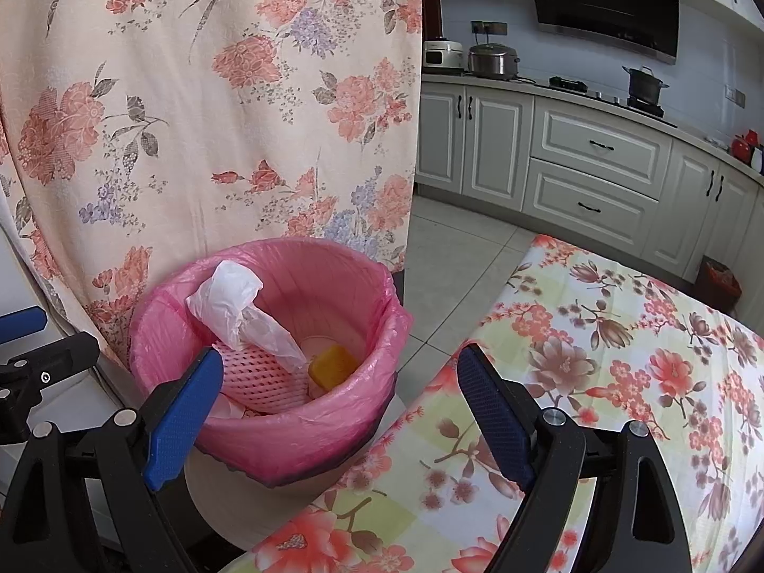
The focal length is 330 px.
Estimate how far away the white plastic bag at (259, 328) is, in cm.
33.7
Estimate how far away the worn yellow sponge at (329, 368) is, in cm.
35.2
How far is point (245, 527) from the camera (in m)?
0.275
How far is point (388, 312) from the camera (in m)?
0.251
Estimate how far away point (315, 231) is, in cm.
50.1
